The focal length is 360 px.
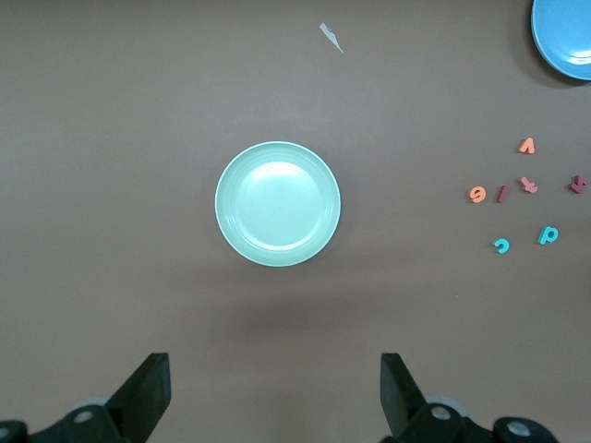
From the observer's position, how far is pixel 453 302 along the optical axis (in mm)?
612

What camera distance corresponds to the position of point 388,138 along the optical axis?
57.7cm

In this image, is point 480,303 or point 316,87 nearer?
point 316,87

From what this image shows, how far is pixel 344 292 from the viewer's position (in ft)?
1.991

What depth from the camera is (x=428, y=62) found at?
56.2 cm

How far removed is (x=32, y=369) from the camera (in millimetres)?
616

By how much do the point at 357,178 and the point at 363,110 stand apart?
0.356ft

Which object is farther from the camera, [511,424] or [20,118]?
[20,118]

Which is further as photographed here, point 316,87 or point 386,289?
point 386,289

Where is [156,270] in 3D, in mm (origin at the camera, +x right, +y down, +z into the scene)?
(-238, 76, 598)

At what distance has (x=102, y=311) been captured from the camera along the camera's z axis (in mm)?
605

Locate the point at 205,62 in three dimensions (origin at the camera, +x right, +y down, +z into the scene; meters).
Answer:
(-0.145, -0.256, 0.557)

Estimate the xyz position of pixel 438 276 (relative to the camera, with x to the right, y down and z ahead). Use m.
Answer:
(0.237, 0.086, 0.606)

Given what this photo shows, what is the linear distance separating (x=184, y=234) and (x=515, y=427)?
0.556 meters

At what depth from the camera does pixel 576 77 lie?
0.553m

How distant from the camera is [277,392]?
2.060 feet

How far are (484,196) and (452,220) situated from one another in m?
0.065

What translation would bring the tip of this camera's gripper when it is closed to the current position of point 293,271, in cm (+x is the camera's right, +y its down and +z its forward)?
(0.2, 1.5, 43.7)

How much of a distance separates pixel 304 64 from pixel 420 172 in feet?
0.834

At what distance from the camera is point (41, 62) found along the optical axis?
553 mm

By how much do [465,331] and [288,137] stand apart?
1.479 ft

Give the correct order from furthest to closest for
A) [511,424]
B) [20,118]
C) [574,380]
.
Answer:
[574,380]
[20,118]
[511,424]

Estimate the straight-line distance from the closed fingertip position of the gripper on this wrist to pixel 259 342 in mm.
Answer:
476

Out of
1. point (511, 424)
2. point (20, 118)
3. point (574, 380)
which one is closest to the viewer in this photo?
point (511, 424)

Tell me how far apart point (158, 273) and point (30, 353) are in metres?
0.267

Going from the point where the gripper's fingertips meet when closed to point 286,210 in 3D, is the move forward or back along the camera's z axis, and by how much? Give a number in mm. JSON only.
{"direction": "forward", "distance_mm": 418}

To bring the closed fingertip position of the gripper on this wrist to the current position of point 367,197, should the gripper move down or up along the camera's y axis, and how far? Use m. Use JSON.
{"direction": "up", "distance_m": 0.109}
